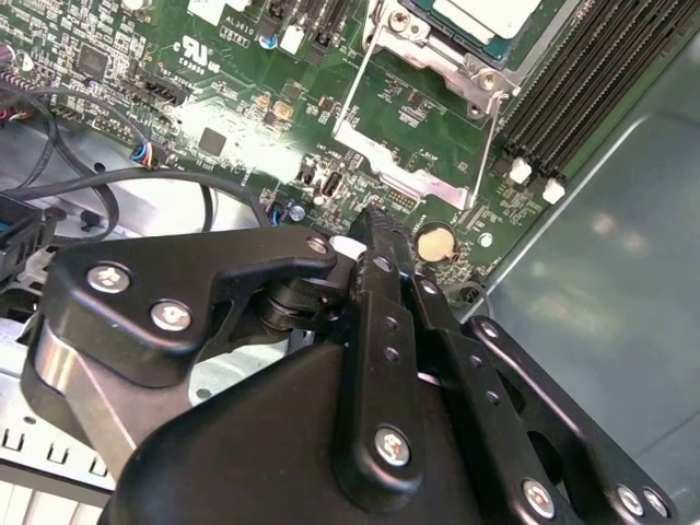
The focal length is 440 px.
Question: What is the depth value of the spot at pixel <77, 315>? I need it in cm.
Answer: approximately 6.4 cm

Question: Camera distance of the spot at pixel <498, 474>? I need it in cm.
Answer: approximately 6.7 cm

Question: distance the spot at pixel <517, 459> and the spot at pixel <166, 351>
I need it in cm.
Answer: approximately 5.9 cm

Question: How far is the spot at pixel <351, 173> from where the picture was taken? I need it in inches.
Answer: approximately 8.4 in

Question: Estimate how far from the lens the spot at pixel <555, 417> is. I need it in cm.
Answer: approximately 9.9 cm

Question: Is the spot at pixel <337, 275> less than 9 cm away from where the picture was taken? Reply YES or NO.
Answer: NO

